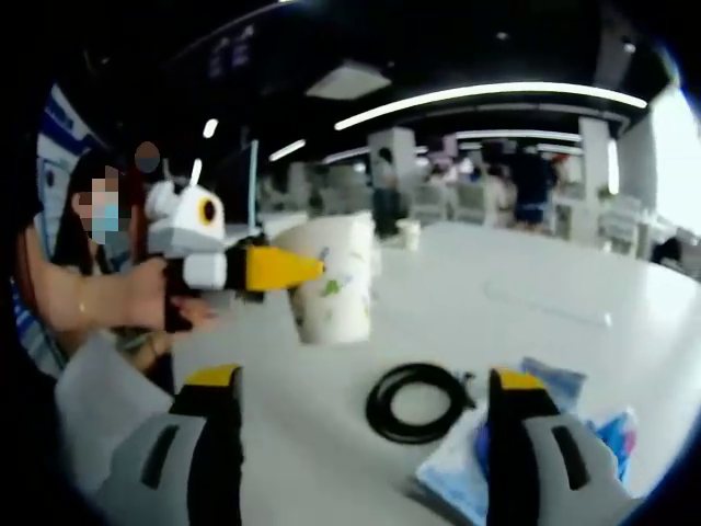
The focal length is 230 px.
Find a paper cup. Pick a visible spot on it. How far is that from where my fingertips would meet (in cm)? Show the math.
Where the fingertips would meet: at (379, 362), depth ≈ 12.8 cm
Paper cup: at (330, 304), depth ≈ 14.7 cm
Forward = object depth - fingertip depth = 14.7 - 12.8 = 1.9 cm
Right of the fingertips ≈ -3.1 cm
Down from the fingertips ≈ -3.2 cm
Straight-line distance = √(forward² + right² + down²) = √(1.9² + (-3.1)² + (-3.2)²) = 4.8 cm
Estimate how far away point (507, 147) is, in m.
2.415
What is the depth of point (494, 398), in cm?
7.6
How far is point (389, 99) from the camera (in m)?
3.556
